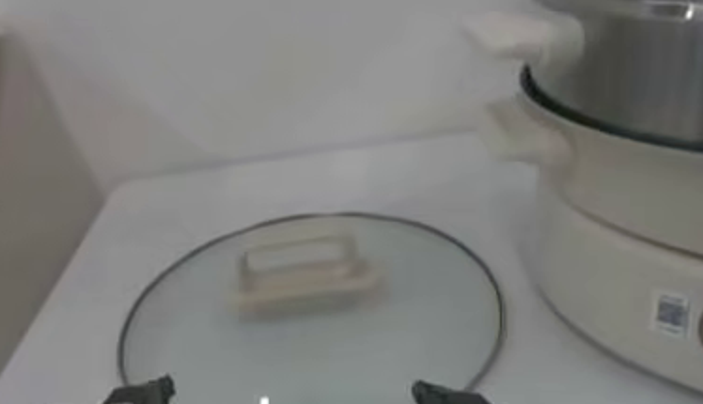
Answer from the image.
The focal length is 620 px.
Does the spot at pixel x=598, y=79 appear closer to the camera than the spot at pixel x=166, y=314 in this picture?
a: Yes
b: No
a
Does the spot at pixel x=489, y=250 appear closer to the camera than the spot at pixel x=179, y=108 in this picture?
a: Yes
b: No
a
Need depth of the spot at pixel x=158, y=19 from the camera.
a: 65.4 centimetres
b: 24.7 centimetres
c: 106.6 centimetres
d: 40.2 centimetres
a
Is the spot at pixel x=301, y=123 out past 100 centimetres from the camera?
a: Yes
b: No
b
